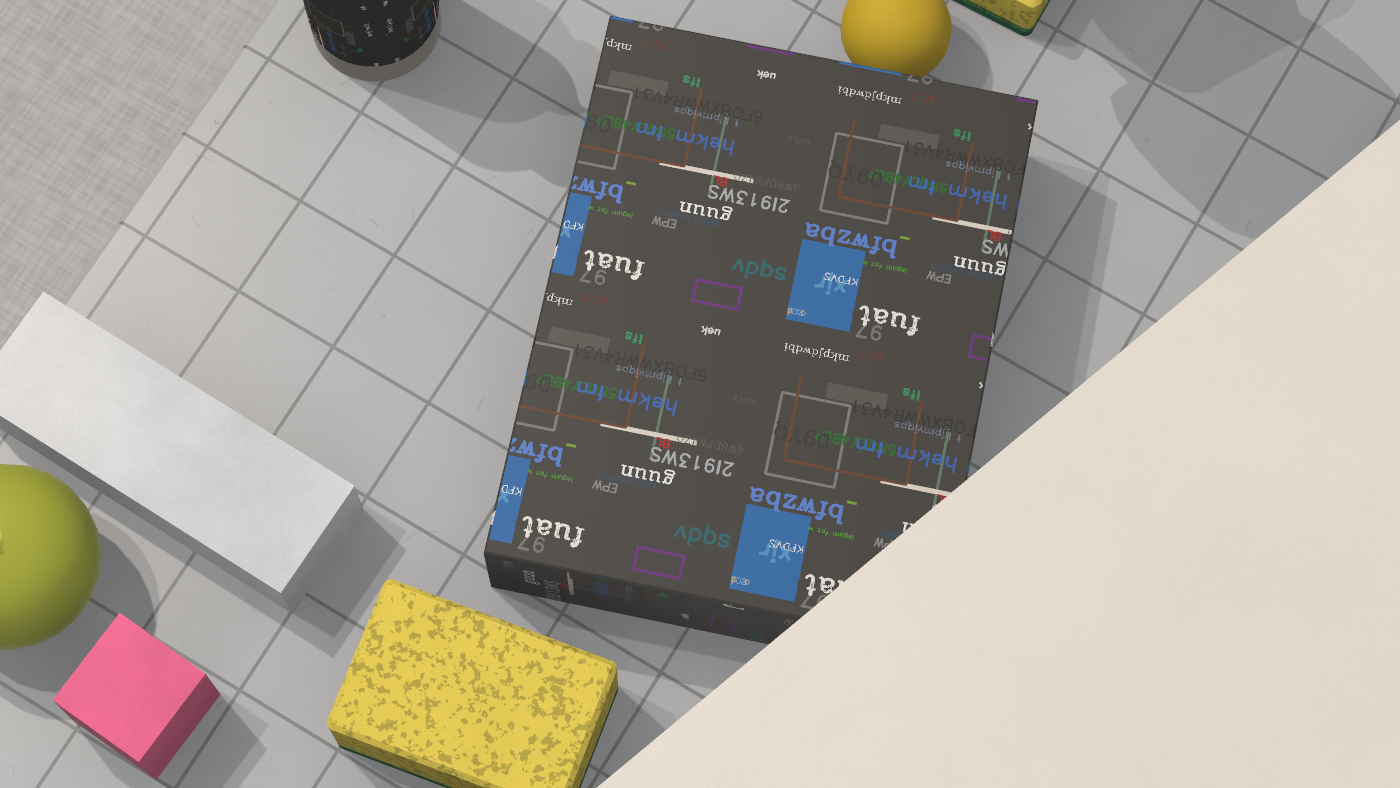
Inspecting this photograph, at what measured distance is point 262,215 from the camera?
1160mm

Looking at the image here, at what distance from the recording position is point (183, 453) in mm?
1098

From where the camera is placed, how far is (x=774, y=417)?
108.3 cm

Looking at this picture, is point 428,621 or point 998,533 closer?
point 998,533

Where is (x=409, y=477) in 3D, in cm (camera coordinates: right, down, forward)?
(-10.9, 3.1, 113.1)

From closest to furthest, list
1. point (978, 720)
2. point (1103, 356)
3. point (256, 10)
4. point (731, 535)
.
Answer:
point (978, 720) → point (731, 535) → point (1103, 356) → point (256, 10)

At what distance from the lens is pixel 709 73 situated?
1121 millimetres

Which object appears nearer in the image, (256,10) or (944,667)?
(944,667)

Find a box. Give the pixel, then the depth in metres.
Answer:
[755, 329], 1.093 metres

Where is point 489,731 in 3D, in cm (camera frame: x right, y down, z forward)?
(-7.4, 11.9, 106.2)

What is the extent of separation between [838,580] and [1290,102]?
0.920ft

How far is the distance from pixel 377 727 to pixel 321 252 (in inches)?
7.81

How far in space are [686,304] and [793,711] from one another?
61.4 cm

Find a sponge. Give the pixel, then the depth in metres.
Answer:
(470, 697), 1.066 metres

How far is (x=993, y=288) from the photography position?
43.24 inches

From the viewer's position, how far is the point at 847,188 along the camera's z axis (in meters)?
1.109

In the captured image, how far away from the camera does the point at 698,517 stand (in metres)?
1.072

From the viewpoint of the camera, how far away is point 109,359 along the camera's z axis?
1107mm

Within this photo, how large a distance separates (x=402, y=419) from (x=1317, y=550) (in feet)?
2.219
